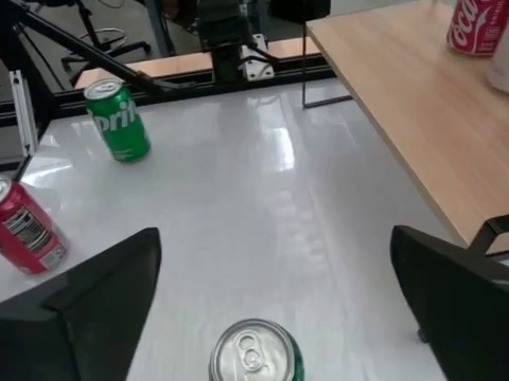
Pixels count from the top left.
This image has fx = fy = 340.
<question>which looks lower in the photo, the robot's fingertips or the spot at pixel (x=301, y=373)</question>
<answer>The spot at pixel (x=301, y=373).</answer>
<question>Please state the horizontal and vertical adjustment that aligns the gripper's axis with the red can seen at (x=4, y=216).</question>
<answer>Left by 26.6 centimetres; down by 9.7 centimetres.</answer>
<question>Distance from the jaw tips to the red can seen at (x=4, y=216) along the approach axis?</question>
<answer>23.3 centimetres.</answer>
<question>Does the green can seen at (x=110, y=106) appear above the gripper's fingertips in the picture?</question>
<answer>Yes.</answer>
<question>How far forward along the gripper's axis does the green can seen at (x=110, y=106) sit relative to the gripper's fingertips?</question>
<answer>40.1 centimetres.</answer>
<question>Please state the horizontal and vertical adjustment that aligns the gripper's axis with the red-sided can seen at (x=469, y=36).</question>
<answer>Right by 23.8 centimetres; up by 8.4 centimetres.</answer>
